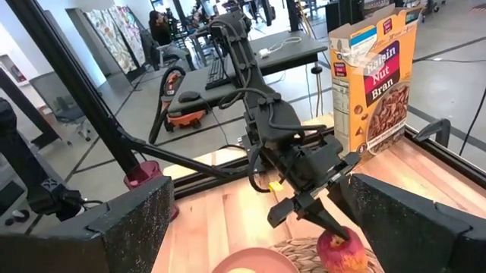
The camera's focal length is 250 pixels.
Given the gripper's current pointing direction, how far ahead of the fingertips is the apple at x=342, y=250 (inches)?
~7.4 in
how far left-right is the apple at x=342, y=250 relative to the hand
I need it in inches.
5.6 in to the right
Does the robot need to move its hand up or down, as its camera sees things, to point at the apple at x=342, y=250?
down
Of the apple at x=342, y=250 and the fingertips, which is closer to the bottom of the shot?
the apple at x=342, y=250
